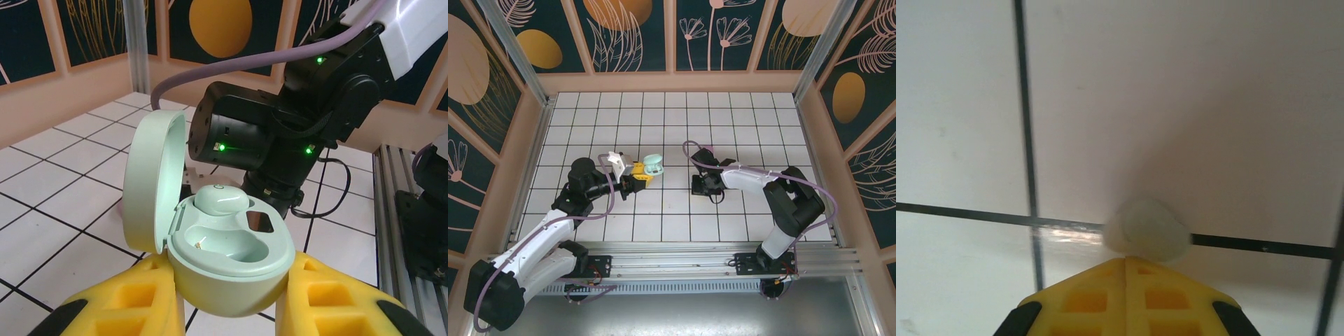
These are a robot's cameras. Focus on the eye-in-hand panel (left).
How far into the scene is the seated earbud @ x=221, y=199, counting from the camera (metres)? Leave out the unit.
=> 0.100
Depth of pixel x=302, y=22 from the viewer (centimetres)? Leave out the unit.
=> 64.4
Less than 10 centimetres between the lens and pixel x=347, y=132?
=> nope
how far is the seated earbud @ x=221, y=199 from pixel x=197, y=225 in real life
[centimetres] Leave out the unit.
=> 1.5
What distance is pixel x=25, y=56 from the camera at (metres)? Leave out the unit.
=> 0.552
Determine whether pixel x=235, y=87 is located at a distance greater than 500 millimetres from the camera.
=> nope
